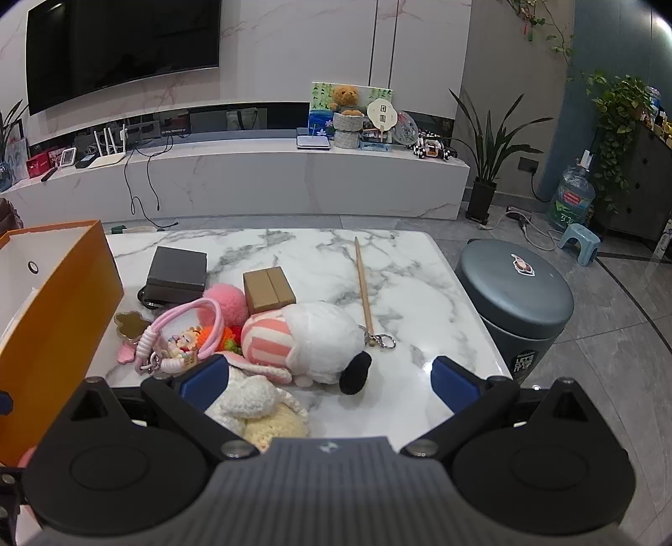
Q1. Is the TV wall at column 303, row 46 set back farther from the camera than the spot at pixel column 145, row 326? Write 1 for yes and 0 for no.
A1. 1

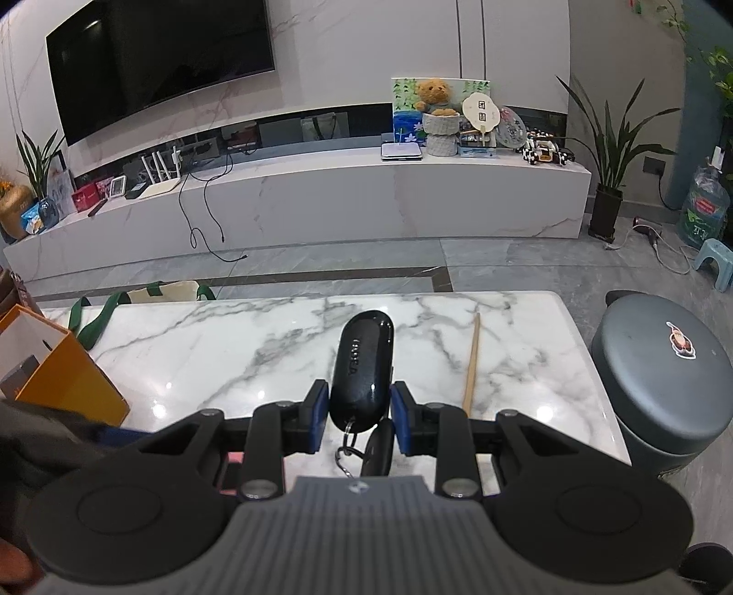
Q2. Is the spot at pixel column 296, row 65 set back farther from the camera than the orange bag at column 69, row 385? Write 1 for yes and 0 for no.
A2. 1

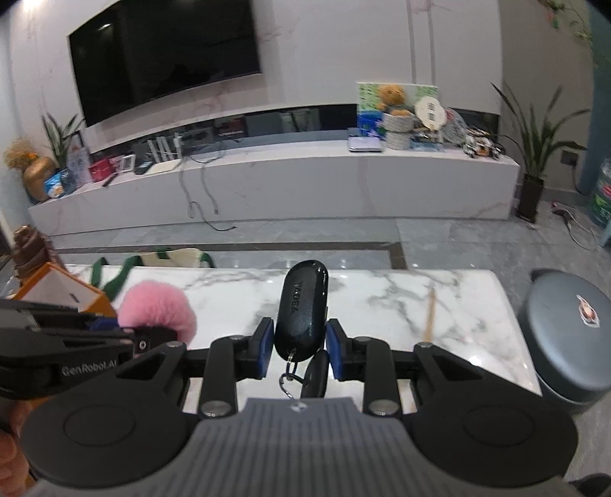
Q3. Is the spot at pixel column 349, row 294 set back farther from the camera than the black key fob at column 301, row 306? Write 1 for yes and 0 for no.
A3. 1

